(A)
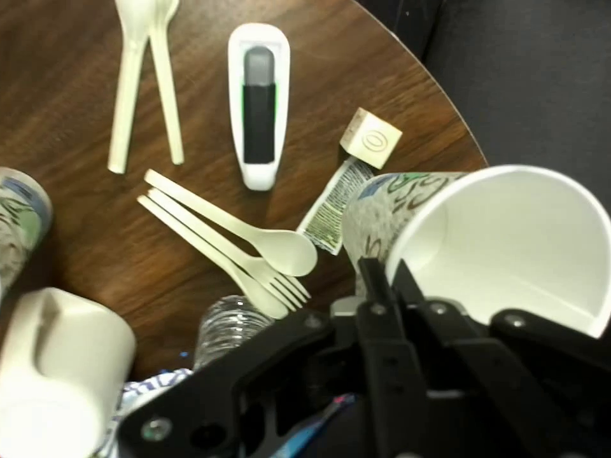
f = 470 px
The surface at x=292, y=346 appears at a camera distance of 11.0 centimetres.
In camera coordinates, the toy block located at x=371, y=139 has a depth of 33.0 centimetres.
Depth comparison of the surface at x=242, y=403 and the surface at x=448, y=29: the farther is the surface at x=448, y=29.
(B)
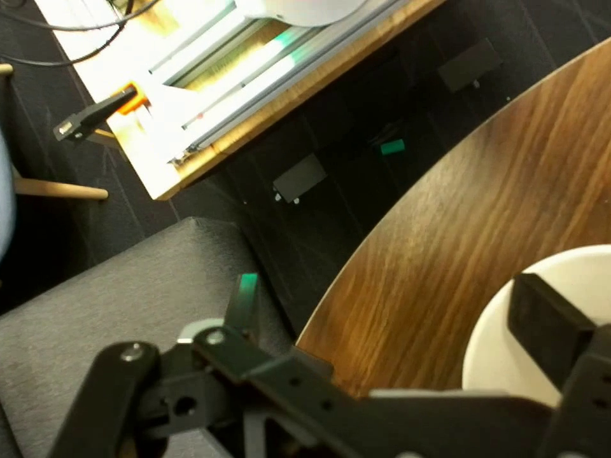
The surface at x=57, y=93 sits 140.4 centimetres from the camera.
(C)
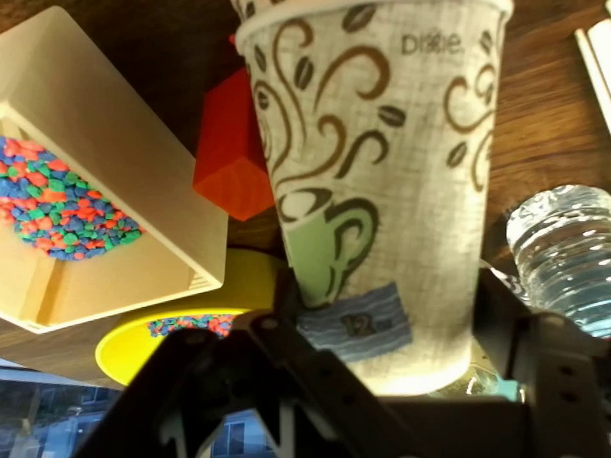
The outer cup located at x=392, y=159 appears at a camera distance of 12.4 centimetres.
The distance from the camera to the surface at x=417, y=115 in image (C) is 11.9 centimetres.
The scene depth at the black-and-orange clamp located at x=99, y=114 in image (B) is 49.4 centimetres.
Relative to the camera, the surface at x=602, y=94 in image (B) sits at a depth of 23.1 centimetres.
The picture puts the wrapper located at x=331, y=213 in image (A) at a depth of 37.0 centimetres.
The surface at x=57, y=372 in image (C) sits 49.5 centimetres from the camera.
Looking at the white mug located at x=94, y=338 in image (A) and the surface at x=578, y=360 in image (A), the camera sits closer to the surface at x=578, y=360 in image (A).
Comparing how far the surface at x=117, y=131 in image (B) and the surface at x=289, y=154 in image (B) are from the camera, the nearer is the surface at x=117, y=131 in image (B).
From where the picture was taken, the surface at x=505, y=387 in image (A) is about 9.0 centimetres away.
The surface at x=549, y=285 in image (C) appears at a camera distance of 25.7 centimetres.
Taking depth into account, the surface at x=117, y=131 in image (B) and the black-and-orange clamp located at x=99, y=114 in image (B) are 7.0 centimetres apart.
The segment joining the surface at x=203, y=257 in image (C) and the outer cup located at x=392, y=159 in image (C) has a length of 12.6 centimetres.
